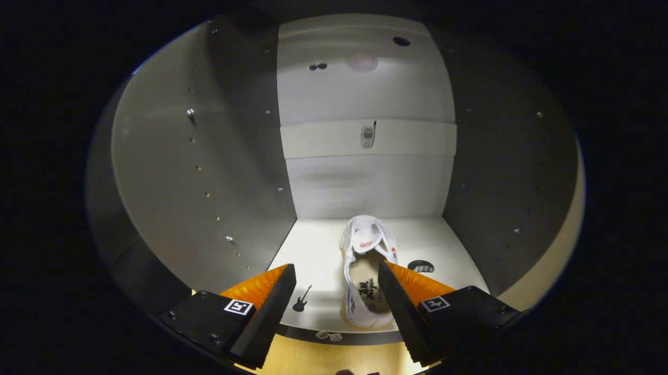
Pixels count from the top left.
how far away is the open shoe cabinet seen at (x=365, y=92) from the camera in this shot About 10.5 inches.
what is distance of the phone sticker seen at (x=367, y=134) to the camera About 11.8 inches.
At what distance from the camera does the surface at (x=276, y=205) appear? About 12.1 inches.
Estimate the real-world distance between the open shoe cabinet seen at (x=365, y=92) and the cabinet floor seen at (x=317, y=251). About 13.4 inches.
